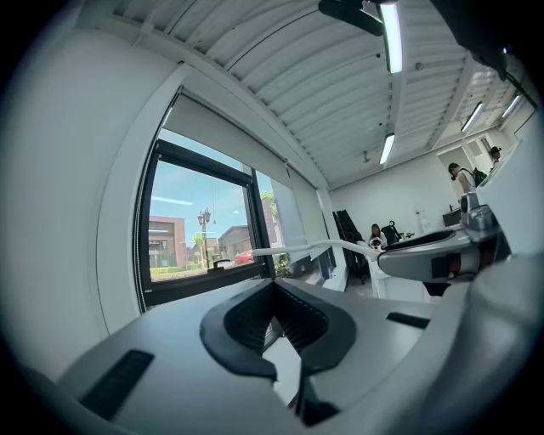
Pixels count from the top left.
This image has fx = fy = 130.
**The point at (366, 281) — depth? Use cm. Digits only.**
221.9

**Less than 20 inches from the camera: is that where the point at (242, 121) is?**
no

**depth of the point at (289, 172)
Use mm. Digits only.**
2167

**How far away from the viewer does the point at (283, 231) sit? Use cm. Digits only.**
153.2

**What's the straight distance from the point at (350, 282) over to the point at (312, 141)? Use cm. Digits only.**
310.2

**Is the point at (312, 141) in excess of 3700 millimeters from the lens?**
no

